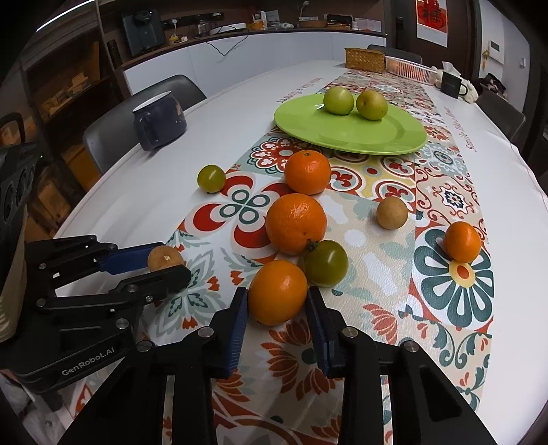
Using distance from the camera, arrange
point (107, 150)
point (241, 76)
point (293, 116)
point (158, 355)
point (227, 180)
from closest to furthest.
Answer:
point (158, 355) → point (227, 180) → point (293, 116) → point (107, 150) → point (241, 76)

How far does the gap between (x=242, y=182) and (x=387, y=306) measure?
0.17 metres

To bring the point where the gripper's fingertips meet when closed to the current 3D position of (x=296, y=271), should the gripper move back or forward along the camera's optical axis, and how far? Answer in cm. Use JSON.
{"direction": "back", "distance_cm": 1.8}

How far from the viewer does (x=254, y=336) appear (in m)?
0.12

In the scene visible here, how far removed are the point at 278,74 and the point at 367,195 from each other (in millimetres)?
659

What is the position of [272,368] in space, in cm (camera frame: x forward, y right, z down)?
(10.5, -0.3, 7.6)

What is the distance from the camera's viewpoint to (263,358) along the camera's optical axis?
0.358 feet

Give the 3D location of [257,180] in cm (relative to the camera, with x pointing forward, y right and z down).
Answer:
(20.5, -2.0, -5.5)

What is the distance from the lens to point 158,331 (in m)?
0.12

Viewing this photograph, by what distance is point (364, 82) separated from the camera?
44.9 centimetres

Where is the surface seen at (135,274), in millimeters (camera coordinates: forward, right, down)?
(154, -126, 34)

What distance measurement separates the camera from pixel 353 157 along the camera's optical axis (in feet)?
0.70

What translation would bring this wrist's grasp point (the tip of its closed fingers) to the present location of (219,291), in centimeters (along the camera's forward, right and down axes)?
(0.9, -4.1, 0.2)

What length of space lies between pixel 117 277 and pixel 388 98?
1.851ft

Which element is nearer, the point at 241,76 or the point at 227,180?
the point at 227,180

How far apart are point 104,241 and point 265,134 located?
249 millimetres

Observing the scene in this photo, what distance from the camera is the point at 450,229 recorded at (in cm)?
12.0

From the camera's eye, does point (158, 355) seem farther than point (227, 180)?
No

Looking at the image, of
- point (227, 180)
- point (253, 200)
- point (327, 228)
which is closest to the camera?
point (327, 228)

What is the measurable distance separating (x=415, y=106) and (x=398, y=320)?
465 mm

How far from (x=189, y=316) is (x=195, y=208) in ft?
0.34

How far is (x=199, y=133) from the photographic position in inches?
12.16

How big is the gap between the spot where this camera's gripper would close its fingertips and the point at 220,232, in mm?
74

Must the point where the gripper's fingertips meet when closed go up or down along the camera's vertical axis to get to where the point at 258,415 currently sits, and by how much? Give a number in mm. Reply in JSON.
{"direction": "down", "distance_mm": 65}

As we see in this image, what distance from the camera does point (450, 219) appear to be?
0.487 ft

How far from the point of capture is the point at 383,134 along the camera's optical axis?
232 millimetres

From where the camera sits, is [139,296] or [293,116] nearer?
[139,296]
